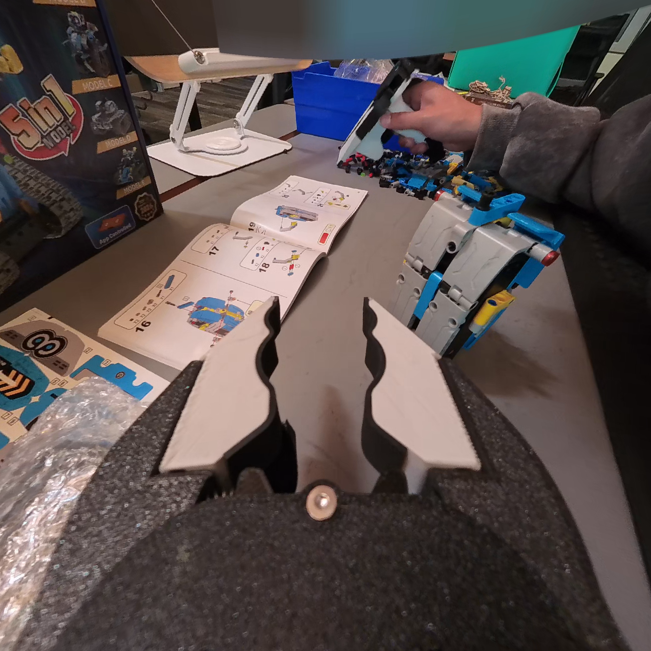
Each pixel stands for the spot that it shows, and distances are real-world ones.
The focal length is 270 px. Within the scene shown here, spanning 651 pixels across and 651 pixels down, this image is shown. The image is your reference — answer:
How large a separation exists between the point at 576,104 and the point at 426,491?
3.77 metres

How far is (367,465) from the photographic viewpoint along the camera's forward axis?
0.554 feet

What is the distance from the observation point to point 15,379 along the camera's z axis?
0.615 ft

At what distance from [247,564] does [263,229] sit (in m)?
0.32

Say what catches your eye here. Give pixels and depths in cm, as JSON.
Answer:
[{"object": "grey table", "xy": [359, 240], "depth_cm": 33.8}]

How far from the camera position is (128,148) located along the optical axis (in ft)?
0.89

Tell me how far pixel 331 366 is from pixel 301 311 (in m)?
0.06

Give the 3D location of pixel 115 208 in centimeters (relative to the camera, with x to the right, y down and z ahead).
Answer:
(-21.7, -12.1, 28.1)

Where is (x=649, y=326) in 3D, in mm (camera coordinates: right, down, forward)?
(285, 0, 241)

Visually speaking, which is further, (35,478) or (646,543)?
(646,543)

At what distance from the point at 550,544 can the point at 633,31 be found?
6.78 meters

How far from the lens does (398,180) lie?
1.497 feet

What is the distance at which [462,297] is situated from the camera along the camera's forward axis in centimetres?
15.9

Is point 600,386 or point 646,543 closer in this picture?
point 646,543

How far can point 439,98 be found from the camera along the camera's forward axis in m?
0.38

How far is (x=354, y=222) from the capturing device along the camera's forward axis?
0.36 metres

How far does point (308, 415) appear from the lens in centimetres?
18.7

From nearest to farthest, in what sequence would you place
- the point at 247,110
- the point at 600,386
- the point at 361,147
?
1. the point at 600,386
2. the point at 361,147
3. the point at 247,110
